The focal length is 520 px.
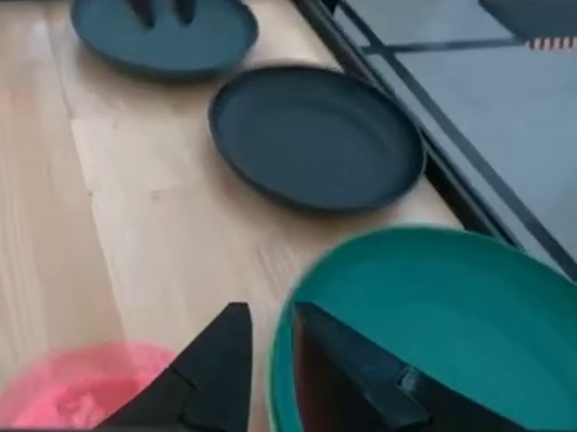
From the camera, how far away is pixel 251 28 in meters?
0.558

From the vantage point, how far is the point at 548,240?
184.0 centimetres

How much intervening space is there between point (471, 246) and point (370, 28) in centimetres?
233.5

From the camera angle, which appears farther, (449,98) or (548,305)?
(449,98)

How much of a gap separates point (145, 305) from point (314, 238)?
0.476 feet

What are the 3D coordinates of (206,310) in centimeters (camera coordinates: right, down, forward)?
(-5.7, 6.5, 34.9)

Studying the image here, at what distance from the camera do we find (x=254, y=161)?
1.477 feet

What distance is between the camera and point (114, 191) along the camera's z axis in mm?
397

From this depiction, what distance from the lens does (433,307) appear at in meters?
0.385

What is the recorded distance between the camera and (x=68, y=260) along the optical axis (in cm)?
34.6

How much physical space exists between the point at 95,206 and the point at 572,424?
356mm

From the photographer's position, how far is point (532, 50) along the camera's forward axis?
271.7 centimetres

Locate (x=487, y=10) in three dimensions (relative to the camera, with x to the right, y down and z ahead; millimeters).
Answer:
(1031, -1081, 2917)

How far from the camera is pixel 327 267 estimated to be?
352 mm

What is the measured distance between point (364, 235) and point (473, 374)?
0.117 metres

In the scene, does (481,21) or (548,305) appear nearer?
(548,305)

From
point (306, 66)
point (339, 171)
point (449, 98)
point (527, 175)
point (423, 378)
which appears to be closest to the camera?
point (423, 378)

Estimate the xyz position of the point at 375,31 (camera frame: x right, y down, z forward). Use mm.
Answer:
(392, -862, 2522)

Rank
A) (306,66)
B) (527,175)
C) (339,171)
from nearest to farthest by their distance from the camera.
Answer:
(339,171)
(306,66)
(527,175)

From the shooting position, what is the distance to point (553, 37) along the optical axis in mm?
2849

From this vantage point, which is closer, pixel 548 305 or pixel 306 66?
pixel 548 305

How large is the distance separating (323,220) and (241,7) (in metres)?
0.289

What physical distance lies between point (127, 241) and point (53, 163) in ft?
0.329
